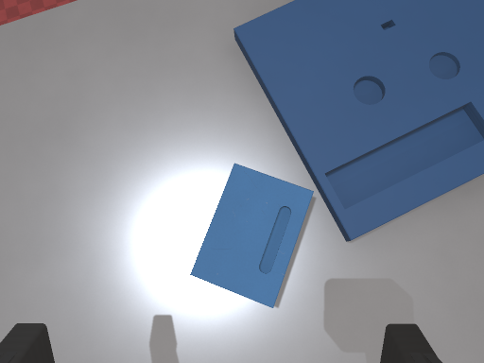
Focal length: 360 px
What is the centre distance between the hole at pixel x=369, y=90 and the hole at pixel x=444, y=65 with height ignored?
48 mm
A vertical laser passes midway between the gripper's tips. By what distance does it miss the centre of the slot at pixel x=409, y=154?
132 mm
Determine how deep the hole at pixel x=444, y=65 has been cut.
3 mm
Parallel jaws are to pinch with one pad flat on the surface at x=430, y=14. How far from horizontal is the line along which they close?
90°
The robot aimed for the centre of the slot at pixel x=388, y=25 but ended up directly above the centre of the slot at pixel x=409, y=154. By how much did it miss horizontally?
84 mm
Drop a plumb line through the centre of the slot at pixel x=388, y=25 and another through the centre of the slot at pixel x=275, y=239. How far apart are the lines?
151 mm
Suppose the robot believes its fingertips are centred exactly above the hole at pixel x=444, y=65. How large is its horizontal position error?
189 mm
